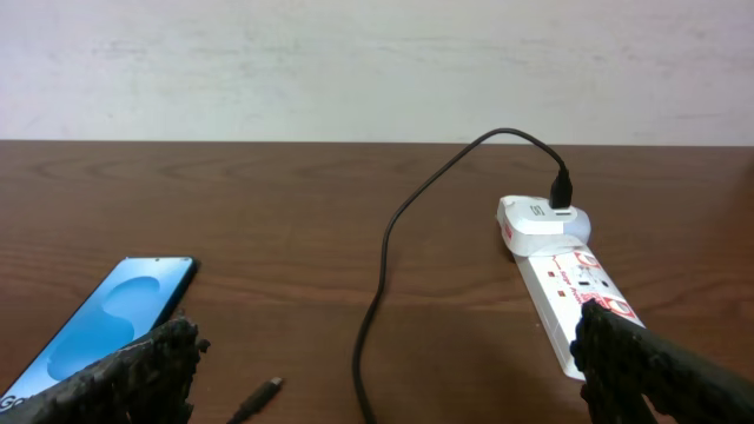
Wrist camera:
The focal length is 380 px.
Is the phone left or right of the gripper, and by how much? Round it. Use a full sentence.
The left/right gap between the gripper fingers and the phone measures 20 cm left.

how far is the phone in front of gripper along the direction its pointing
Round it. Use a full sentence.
The approach-axis offset between the TCP and the phone is 18 cm.

